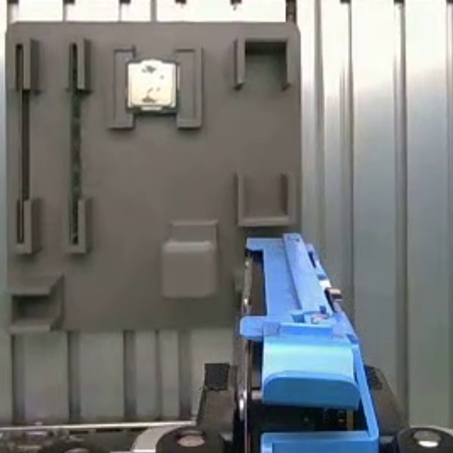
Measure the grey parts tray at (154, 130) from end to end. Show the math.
True span ≈ 21.6 cm
Endpoints: (153, 22), (153, 328)
Span in pixels = 328 - 22 = 306 px
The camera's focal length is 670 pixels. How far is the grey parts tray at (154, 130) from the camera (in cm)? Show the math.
Distance from the camera = focal length · true span / span in pixels = 670 · 21.6 / 306 = 47.3 cm
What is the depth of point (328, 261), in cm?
48.7
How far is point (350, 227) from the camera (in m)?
0.488
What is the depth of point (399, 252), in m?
0.490
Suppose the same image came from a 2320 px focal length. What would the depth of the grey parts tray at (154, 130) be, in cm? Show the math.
Distance from the camera = focal length · true span / span in pixels = 2320 · 21.6 / 306 = 163.8 cm
